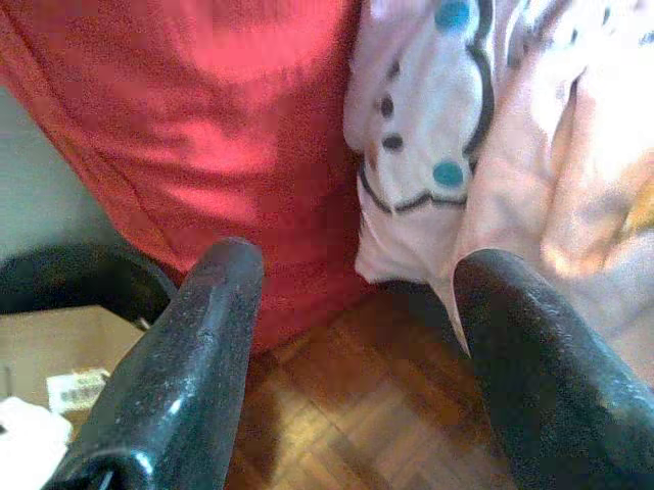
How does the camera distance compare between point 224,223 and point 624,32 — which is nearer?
point 624,32

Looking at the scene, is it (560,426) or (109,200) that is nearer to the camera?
(560,426)

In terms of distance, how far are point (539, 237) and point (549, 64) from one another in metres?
0.130

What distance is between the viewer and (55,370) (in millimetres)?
511

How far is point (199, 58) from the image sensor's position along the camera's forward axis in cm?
27.2

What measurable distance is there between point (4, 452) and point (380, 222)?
1.548ft

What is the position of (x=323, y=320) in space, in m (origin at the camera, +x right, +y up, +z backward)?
(-0.013, -0.124, -0.691)

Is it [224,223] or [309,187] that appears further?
[309,187]

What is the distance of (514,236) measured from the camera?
332mm

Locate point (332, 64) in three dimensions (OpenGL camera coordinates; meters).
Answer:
(0.001, 0.171, -0.389)

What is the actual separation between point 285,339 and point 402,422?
0.723ft

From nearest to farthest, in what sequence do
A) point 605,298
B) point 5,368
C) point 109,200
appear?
point 605,298 → point 109,200 → point 5,368

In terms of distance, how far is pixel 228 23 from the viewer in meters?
0.267

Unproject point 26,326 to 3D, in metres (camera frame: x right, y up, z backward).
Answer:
(-0.361, -0.095, -0.486)

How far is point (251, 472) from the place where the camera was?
1.961 feet

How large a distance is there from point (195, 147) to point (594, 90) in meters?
0.306

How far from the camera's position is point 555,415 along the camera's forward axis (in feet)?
0.206

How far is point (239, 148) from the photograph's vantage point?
371 millimetres

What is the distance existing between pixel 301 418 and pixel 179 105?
19.71 inches

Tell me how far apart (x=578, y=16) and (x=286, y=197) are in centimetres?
30.5

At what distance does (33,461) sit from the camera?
438mm

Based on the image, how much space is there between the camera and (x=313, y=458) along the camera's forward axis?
1.975 feet

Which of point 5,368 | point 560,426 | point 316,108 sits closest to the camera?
point 560,426
